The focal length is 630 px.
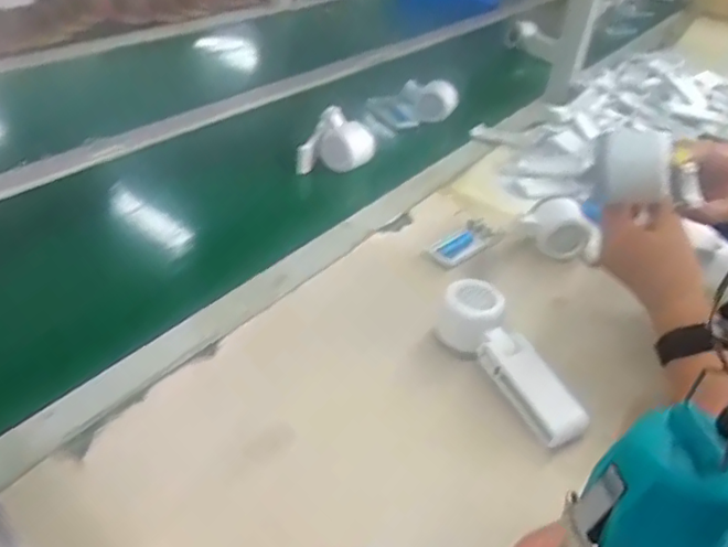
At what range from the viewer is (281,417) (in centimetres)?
48.5

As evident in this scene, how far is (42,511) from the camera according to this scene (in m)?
0.400

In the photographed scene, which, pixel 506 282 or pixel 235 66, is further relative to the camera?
pixel 235 66

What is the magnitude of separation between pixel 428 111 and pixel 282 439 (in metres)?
0.639

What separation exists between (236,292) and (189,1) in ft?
3.143

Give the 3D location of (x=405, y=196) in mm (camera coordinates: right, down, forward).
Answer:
(53, -98, 799)

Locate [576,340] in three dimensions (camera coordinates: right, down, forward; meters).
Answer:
(0.207, 0.065, 0.612)

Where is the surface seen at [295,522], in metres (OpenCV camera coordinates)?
(-0.048, 0.172, 0.435)

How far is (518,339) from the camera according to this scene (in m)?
0.534

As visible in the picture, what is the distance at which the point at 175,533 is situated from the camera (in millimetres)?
416

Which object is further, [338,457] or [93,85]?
[93,85]

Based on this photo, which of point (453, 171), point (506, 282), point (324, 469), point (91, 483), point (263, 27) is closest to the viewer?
point (91, 483)

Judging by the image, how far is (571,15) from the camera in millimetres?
1095

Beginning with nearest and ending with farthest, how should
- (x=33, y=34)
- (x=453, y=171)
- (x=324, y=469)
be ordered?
(x=324, y=469) → (x=453, y=171) → (x=33, y=34)

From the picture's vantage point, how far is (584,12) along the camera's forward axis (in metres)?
1.043

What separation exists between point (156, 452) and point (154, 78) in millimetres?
1197

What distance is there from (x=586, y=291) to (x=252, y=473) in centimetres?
39.8

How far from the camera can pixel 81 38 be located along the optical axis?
1219 mm

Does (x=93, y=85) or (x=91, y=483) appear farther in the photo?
(x=93, y=85)

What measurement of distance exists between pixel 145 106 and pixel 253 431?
1.198m

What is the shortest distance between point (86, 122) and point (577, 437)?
1313 mm

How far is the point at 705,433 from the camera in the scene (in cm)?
16.6

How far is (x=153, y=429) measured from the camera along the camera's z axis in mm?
465
